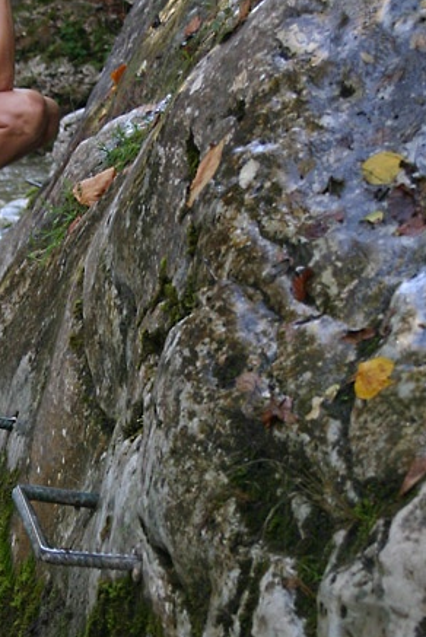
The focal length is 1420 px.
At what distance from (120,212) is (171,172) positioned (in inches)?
10.0

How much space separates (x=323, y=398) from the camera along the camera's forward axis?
8.49 ft

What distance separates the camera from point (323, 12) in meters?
3.05

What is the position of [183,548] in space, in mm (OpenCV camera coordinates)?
(-58, 447, 2738)

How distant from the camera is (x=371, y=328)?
262cm

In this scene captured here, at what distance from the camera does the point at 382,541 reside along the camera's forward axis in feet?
7.48

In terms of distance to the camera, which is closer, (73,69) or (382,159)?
(382,159)

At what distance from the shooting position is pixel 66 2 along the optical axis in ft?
66.6

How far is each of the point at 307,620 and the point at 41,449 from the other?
144 centimetres

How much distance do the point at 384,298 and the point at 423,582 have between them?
0.64 metres

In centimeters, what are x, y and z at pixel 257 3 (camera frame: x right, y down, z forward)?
(11, -81, 368)

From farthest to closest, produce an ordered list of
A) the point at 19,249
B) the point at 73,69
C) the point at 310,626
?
the point at 73,69 > the point at 19,249 > the point at 310,626

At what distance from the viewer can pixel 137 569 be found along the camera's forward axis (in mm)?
2902

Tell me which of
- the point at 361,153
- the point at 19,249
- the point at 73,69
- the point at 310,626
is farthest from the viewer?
the point at 73,69

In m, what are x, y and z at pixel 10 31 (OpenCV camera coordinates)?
(-0.73, -1.04, 5.12)

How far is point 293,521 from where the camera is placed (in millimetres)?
2543

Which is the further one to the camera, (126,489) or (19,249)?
(19,249)

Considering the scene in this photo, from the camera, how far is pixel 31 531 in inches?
115

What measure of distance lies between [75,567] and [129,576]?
322mm

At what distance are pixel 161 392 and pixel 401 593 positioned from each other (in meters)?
0.84

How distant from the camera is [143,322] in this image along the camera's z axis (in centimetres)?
322

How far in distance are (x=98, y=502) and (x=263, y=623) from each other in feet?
2.68

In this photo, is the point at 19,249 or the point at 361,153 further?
the point at 19,249
